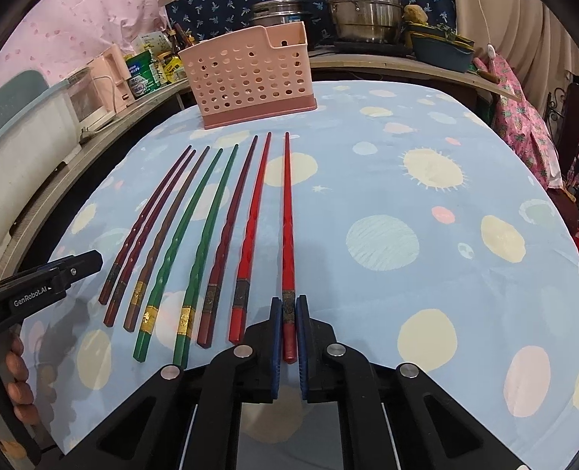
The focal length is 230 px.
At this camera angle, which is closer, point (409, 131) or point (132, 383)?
point (132, 383)

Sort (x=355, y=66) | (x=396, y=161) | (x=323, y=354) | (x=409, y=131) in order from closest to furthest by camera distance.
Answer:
(x=323, y=354), (x=396, y=161), (x=409, y=131), (x=355, y=66)

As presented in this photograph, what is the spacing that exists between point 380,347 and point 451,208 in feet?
0.40

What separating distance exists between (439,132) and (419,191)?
138 mm

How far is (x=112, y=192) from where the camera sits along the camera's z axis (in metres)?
0.28

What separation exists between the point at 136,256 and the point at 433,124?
1.216 ft

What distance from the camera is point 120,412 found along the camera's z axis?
0.04m

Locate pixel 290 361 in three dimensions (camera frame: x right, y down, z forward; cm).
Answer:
(0.0, 6.4, 10.7)

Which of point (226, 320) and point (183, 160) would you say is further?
point (183, 160)

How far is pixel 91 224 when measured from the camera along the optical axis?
0.24 m

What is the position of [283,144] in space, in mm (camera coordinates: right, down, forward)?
(-7, -101, 250)

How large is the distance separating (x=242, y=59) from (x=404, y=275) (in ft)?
1.07

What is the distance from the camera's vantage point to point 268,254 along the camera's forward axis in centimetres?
15.5

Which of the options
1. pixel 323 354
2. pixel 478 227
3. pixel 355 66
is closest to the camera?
pixel 323 354

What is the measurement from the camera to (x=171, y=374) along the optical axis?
60mm

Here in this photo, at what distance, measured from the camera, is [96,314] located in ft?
0.47

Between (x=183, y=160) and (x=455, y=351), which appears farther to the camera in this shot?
(x=183, y=160)

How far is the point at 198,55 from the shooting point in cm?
24.8

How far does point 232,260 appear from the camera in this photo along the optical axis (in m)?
0.16

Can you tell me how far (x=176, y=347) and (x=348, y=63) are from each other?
677 mm

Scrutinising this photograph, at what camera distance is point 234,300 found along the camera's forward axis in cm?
13.3

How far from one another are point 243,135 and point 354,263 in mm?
232

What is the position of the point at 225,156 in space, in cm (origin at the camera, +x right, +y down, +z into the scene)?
(-7.4, -9.2, 25.6)
